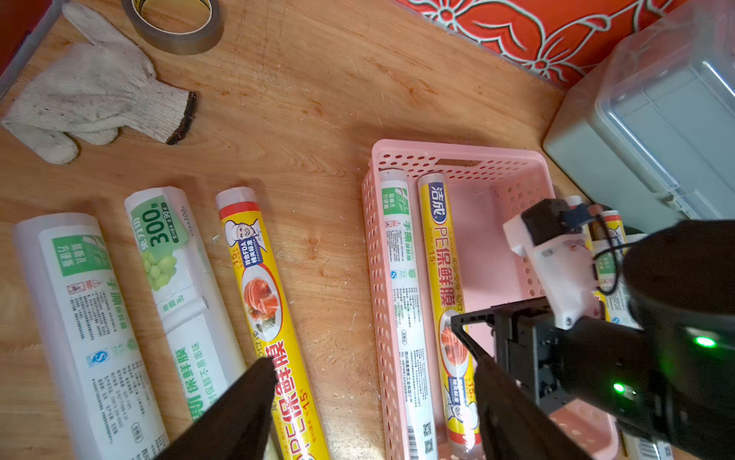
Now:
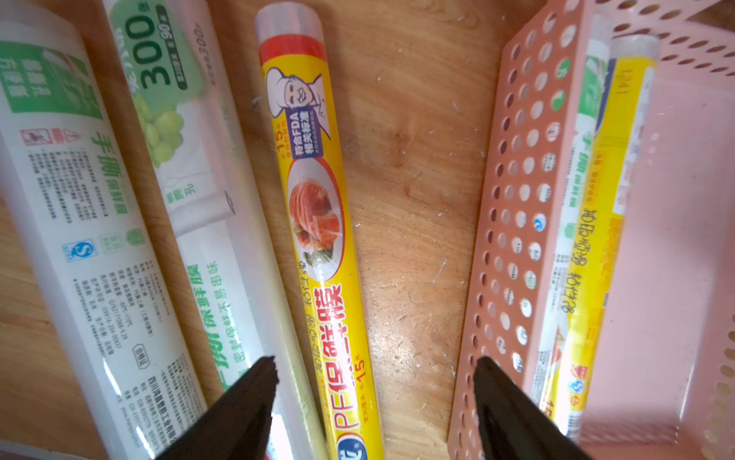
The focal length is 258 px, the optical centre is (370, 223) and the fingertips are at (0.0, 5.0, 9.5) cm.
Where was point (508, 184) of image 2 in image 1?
[374, 255]
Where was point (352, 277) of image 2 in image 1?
[290, 335]
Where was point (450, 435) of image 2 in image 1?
[387, 450]
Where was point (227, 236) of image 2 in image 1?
[205, 323]
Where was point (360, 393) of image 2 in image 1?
[306, 418]
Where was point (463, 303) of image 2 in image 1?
[373, 339]
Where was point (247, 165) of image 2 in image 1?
[213, 278]
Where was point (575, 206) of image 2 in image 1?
[411, 259]
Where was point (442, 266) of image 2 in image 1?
[354, 316]
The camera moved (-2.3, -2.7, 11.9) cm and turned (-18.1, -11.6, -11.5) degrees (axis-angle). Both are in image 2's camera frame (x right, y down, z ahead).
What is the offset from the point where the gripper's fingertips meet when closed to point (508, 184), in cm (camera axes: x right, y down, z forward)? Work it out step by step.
In image 1: (374, 255)
Lens distortion: small
With the camera's turn undone = (374, 255) rotated by (18.1, 11.6, 11.5) degrees = (429, 178)
Disparity in x = 429 - 508 = -79 px
Pixels from centre = 429 - 370 = 59 px
Depth = (focal length × move right - pixels from centre × move ahead) / disparity = (258 × (-2.3) - 59 × 11.9) / (-79) = (-593.4 - 702.1) / (-79) = -1295.5 / (-79) = 16.4 cm
Right of the camera ≈ 8.7 cm
Down from the camera ≈ -2.3 cm
Offset = (right, down, depth) - fingertips = (8.7, -2.3, 16.4) - (0.0, 5.0, 9.5) = (8.7, -7.3, 6.9) cm
If I closed now, would that point be between the fingertips? no
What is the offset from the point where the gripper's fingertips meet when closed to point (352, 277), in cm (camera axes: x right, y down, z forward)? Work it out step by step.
In image 1: (290, 335)
Lens distortion: small, but non-square pixels can throw off triangulation
Depth ≈ 16.4 cm
Right of the camera = (x - centre x) × depth / focal length = (352 - 370) × 16.4 / 258 = -1.1 cm
Down from the camera = (y - centre y) × depth / focal length = (277 - 223) × 16.4 / 258 = 3.4 cm
Offset = (right, down, depth) - fingertips = (-1.1, 3.4, 16.4) - (0.0, 5.0, 9.5) = (-1.1, -1.6, 6.9) cm
If I closed now, would that point be between the fingertips? no
